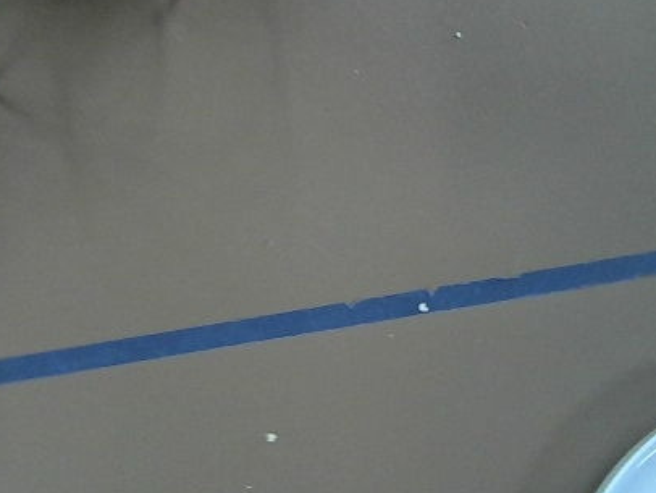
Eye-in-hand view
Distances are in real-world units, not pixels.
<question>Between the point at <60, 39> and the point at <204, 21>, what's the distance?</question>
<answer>Roughly 2.2 inches in a straight line.</answer>
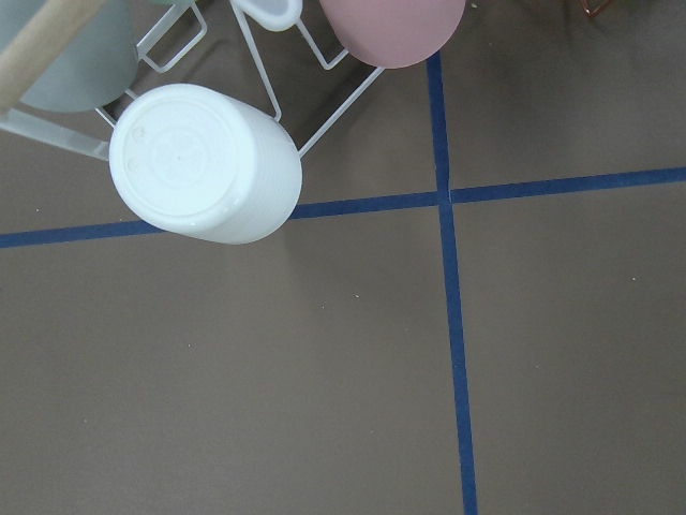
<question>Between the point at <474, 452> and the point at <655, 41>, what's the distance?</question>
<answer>Roughly 12.2 inches in a straight line.</answer>
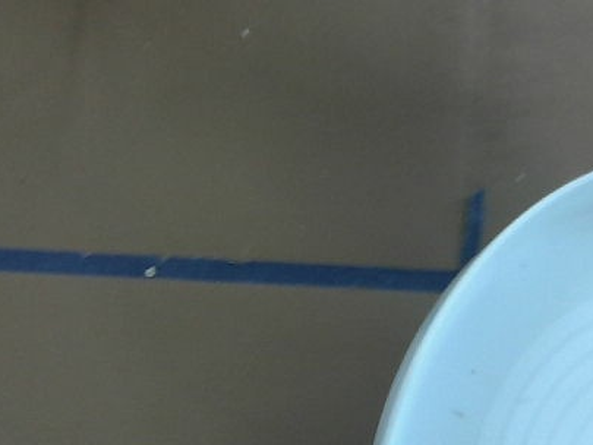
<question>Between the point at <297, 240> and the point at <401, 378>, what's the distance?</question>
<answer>Roughly 6.1 inches in a straight line.</answer>
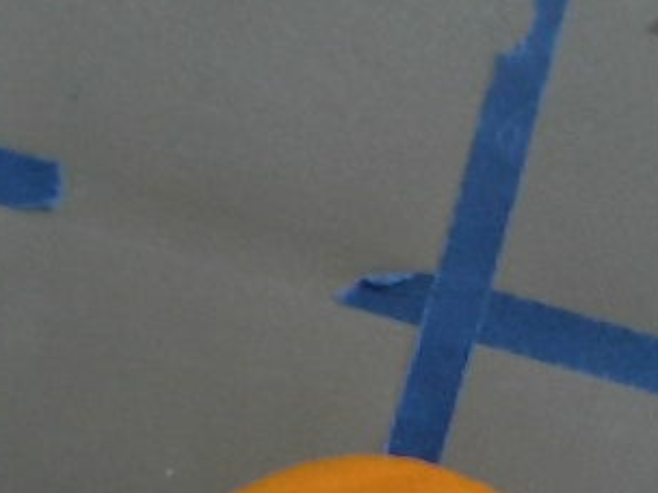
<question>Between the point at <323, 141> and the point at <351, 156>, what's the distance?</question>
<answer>Roughly 0.2 inches in a straight line.</answer>
